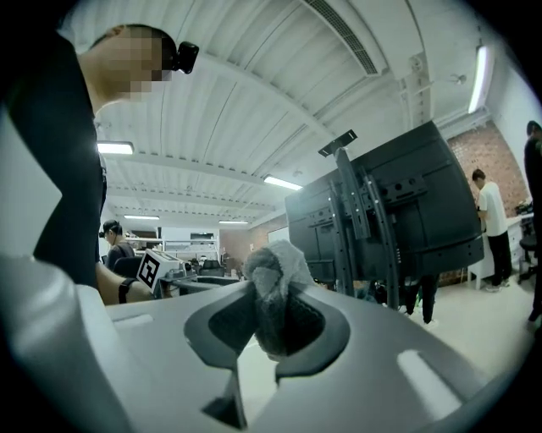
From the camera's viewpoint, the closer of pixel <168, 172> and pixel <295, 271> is pixel <295, 271>.
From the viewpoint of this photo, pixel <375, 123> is 5 feet away.
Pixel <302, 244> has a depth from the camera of 3 feet.
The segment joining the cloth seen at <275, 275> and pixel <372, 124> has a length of 9 feet.
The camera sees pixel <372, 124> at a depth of 5 feet.
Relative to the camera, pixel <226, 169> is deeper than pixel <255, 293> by 8 feet.
